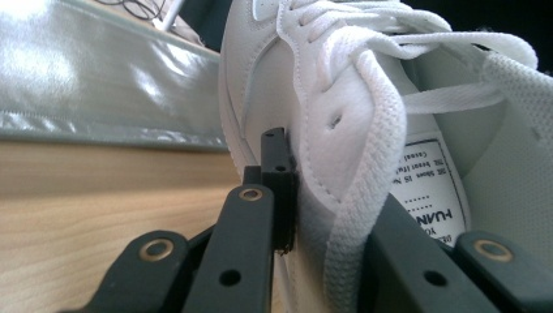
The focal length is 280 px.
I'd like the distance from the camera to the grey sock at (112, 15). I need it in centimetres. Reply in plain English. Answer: I don't see a grey sock.
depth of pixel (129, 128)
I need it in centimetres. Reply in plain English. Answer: From the viewpoint of this photo, pixel (129, 128) is 30.2 centimetres away.
